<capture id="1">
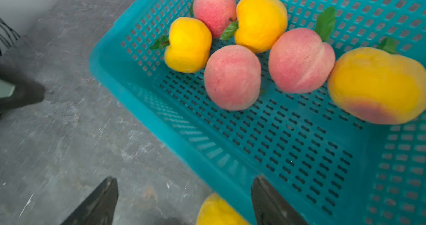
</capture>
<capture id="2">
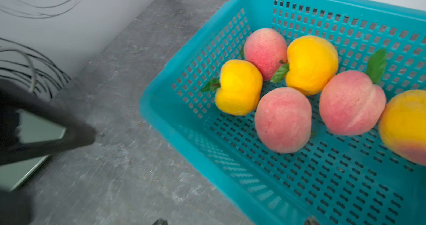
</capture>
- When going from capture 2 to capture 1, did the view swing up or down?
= down
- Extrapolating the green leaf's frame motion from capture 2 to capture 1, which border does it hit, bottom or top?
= top
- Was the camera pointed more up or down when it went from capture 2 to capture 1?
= down
